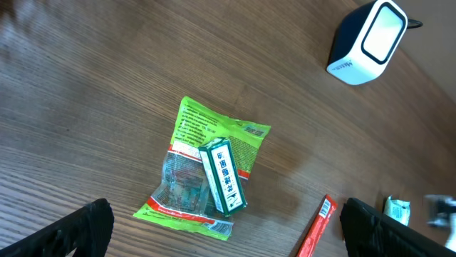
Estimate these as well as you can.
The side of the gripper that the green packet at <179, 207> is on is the left.
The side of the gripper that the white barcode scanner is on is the right.
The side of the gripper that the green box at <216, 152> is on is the left.
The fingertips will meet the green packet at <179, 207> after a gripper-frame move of 5.9 cm left, 13.7 cm down and 14.0 cm forward.
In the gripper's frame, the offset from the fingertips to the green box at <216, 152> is 1.5 cm left, 7.8 cm down and 17.2 cm forward.
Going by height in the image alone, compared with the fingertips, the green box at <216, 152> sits higher.
